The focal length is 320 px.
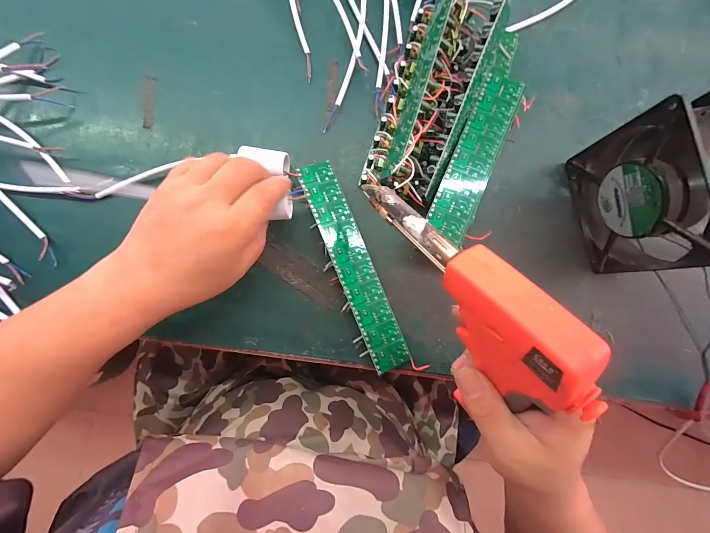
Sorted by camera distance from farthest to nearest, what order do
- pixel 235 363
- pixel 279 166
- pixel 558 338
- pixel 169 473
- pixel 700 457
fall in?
pixel 700 457, pixel 235 363, pixel 279 166, pixel 169 473, pixel 558 338

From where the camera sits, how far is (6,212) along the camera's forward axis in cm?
29.6

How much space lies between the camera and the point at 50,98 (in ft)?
1.03

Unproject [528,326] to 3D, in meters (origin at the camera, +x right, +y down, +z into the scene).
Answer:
(0.081, 0.028, 0.149)

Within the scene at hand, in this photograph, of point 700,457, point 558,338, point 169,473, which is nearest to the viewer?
point 558,338

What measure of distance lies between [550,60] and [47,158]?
52.2cm

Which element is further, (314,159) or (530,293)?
(314,159)

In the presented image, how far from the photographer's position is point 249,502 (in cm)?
20.8

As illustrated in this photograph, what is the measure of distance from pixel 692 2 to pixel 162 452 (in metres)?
0.68

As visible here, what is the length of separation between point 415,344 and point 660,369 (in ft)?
0.78

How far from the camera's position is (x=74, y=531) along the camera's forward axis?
0.20 metres

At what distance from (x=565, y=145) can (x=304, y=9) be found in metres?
0.31

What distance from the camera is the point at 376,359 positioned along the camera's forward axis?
28.6 centimetres

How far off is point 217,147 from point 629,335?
17.82 inches

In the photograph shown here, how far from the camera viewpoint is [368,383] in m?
0.40

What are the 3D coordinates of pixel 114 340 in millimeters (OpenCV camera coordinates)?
(-169, 52, 222)

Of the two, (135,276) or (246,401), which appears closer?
(135,276)

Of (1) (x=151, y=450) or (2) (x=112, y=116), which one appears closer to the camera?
(1) (x=151, y=450)

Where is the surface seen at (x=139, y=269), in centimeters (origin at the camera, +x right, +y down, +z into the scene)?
(-14.5, 0.2, 21.3)

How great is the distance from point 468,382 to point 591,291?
0.21 meters

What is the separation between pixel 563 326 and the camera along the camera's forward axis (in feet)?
0.48

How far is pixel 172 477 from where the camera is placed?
0.20m

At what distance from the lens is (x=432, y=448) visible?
43.8cm
